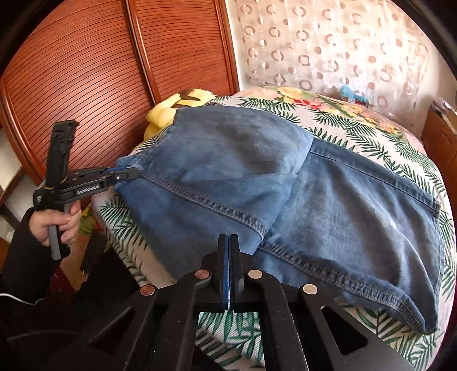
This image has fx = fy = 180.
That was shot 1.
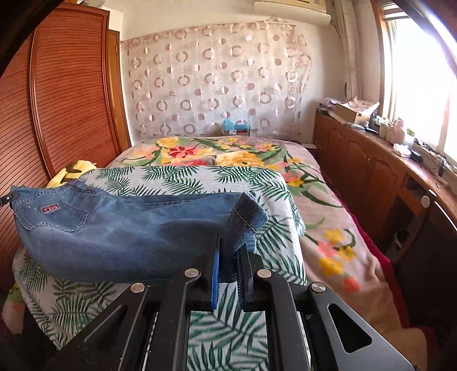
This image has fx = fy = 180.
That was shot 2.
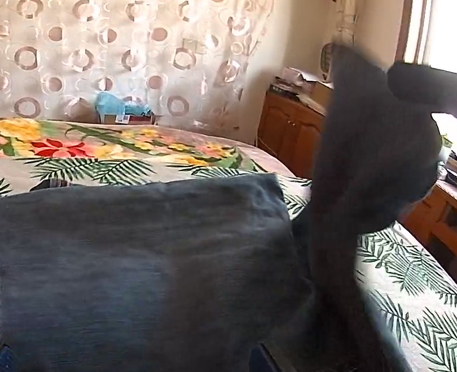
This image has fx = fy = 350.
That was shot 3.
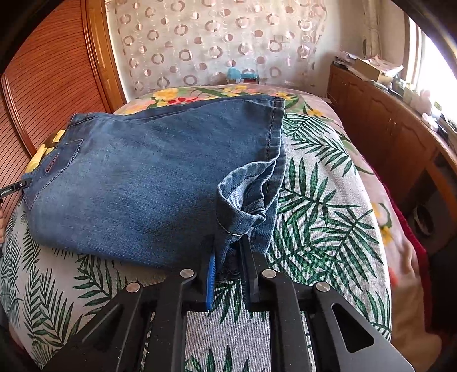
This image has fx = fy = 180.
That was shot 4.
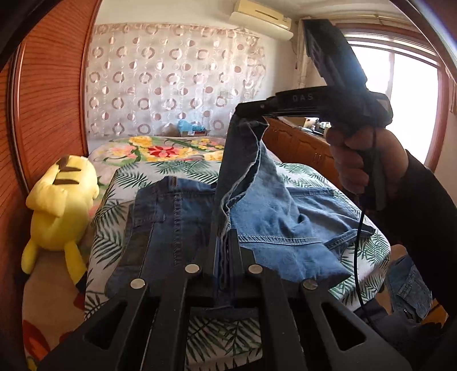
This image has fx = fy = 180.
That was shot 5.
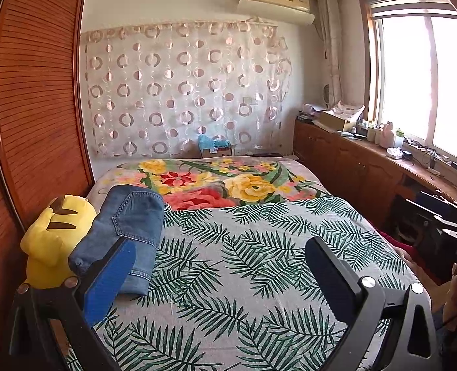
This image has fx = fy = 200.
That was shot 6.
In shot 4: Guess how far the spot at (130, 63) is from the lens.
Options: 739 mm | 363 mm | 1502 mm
1502 mm

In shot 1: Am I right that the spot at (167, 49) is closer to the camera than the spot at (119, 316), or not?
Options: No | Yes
No

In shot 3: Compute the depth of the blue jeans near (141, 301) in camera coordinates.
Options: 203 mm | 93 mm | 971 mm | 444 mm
203 mm

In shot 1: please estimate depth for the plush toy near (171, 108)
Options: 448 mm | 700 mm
700 mm

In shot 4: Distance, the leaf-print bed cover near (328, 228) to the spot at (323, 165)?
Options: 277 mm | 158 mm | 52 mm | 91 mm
91 mm

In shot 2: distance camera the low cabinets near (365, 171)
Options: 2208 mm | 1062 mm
1062 mm

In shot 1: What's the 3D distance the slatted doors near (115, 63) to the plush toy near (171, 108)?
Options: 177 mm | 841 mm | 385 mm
385 mm

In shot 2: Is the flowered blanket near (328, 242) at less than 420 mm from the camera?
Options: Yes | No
No

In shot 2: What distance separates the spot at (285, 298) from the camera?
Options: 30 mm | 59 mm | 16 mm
59 mm

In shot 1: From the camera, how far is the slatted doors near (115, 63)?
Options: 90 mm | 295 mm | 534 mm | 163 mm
534 mm

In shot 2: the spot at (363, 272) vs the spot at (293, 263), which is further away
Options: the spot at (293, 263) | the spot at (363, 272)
the spot at (363, 272)

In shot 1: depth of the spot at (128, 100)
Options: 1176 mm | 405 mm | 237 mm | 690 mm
690 mm

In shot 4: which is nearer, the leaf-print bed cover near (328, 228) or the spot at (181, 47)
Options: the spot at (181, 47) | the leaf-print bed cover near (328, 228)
the leaf-print bed cover near (328, 228)

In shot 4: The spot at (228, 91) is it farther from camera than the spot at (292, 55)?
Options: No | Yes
No

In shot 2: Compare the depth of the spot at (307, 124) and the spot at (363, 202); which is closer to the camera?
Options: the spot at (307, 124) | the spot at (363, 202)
the spot at (363, 202)

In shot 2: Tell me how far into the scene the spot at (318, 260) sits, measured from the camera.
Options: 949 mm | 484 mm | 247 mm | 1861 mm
484 mm

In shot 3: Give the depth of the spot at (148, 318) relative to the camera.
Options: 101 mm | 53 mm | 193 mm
193 mm

